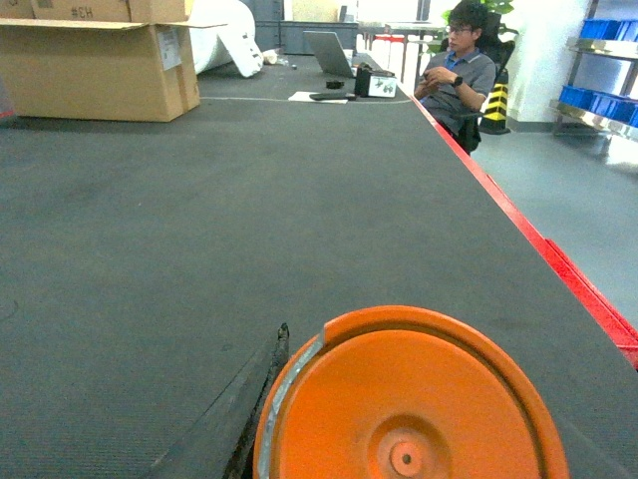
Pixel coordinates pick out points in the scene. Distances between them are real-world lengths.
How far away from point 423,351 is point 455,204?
2.301ft

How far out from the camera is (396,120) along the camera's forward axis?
1227 mm

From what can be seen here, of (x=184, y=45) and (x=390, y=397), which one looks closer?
(x=390, y=397)

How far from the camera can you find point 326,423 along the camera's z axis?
6.6 centimetres

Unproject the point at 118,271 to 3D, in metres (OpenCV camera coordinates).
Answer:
(-0.266, 0.029, 0.509)

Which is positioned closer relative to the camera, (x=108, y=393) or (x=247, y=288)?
(x=108, y=393)

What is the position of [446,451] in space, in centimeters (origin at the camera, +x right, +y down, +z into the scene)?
(1.8, 3.1, 6.1)

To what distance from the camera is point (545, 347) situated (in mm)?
414

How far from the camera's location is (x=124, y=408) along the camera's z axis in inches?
13.30

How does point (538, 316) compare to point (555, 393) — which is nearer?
point (555, 393)

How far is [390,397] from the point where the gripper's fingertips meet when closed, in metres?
0.035

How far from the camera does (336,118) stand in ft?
4.065

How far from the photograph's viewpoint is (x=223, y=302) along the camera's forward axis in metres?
0.459

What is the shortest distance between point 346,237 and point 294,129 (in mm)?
609

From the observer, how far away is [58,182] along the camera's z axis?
2.504 ft

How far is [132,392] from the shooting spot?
35.2 cm

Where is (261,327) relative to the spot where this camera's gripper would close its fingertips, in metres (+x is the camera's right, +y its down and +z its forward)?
(-0.078, 0.061, 0.324)

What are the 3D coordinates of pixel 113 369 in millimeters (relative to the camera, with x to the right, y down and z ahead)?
(-199, 113, 372)

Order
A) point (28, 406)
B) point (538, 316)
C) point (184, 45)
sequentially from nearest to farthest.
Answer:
point (28, 406)
point (538, 316)
point (184, 45)

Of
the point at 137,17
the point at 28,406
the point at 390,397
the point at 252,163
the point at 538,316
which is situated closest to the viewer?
the point at 390,397

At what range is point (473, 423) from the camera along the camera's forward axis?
65 millimetres

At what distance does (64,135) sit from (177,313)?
85.9 cm

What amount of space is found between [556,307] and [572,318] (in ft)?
0.069

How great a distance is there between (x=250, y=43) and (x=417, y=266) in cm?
184.1

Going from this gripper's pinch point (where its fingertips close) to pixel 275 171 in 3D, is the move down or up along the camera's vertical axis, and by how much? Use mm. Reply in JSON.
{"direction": "up", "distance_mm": 187}

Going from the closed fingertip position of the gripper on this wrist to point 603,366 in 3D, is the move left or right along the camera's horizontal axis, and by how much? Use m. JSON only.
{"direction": "right", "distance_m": 0.263}

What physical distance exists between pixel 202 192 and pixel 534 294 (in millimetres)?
567
